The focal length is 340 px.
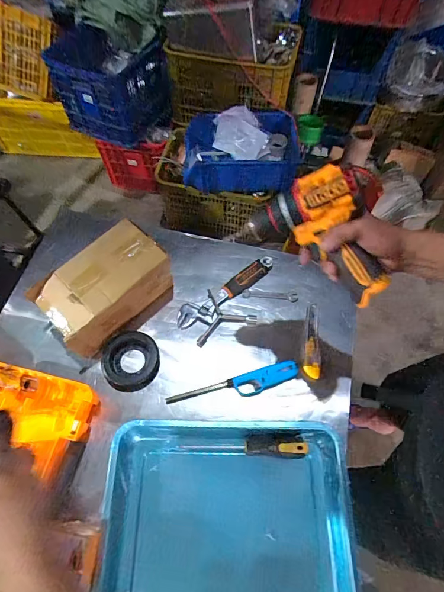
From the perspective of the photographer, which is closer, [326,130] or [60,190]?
[326,130]

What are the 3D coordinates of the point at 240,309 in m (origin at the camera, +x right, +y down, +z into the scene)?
(0.040, 0.029, 0.742)

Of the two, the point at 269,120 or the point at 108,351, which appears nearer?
the point at 108,351

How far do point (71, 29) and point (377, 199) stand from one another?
1697mm

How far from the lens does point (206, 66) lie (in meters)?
1.313

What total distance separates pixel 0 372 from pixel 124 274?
290 mm

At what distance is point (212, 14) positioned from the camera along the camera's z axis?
1308 millimetres

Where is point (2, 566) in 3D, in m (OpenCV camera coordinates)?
(-0.199, 0.245, 0.313)

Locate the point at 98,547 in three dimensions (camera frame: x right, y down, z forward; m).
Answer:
(-0.192, 0.392, 0.536)

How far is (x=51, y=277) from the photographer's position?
0.645 m

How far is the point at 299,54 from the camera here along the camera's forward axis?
142.4 cm

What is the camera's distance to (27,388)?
24.94 inches

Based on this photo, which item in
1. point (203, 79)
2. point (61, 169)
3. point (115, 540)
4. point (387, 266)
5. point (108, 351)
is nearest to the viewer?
point (387, 266)

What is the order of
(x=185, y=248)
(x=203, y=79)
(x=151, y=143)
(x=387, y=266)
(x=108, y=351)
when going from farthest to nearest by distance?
(x=151, y=143), (x=203, y=79), (x=185, y=248), (x=108, y=351), (x=387, y=266)

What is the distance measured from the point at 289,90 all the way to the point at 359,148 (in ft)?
2.064

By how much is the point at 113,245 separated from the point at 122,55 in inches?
52.42

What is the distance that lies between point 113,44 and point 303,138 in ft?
3.023

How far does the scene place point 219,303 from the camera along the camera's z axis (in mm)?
742

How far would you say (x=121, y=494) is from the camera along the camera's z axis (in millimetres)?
576

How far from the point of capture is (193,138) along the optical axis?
4.878 ft

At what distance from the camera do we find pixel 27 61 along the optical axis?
1.540 m

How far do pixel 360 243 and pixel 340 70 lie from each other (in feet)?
5.112

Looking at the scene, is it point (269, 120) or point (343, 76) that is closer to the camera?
point (269, 120)
